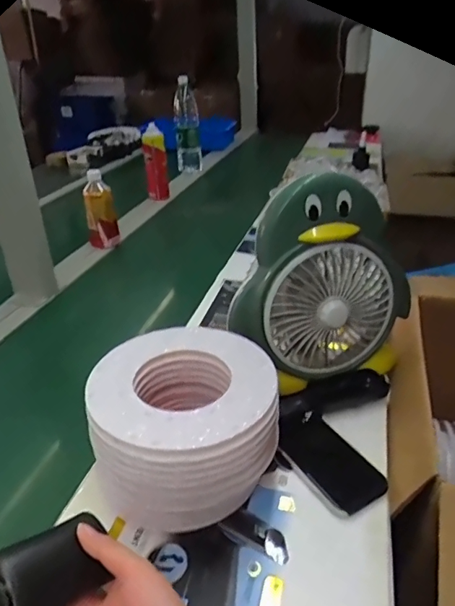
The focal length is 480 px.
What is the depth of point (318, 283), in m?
0.60
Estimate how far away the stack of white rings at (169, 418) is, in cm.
52.8
